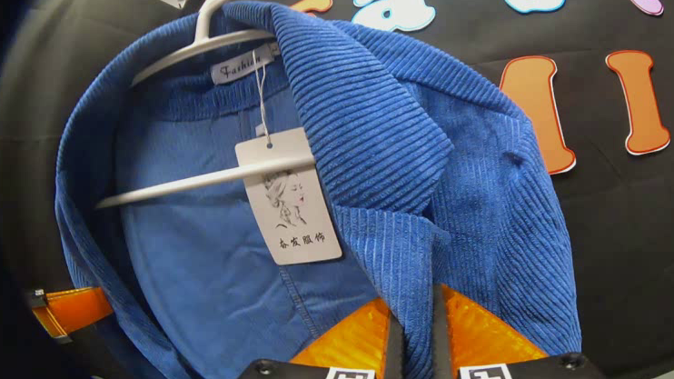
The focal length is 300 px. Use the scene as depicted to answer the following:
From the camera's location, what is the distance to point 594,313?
50.8 centimetres

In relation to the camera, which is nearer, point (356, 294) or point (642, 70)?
point (356, 294)

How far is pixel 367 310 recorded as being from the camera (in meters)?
0.118

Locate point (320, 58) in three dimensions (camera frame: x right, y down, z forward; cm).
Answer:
(-1.1, -6.6, 12.0)

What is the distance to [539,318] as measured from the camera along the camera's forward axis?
109 millimetres

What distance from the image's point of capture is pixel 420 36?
25.59 inches

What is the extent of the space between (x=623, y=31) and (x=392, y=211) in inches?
36.59

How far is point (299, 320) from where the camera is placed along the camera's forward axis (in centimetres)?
18.2

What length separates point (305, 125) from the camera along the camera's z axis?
0.122m

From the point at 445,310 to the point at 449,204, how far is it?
0.066m

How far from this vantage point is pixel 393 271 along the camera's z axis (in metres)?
0.112

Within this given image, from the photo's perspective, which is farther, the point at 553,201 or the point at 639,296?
the point at 639,296

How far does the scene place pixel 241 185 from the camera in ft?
0.614

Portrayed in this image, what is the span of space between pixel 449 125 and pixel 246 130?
0.421 feet

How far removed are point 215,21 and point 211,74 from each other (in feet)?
0.149

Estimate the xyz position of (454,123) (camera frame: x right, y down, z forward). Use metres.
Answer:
(0.066, -0.043, 0.151)

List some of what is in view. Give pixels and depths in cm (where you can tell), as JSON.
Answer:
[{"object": "white hanger", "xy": [203, 39]}, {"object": "jacket", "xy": [410, 157], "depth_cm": 11.8}, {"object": "paper tag", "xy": [290, 208], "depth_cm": 17.5}]

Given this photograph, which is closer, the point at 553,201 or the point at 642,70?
the point at 553,201
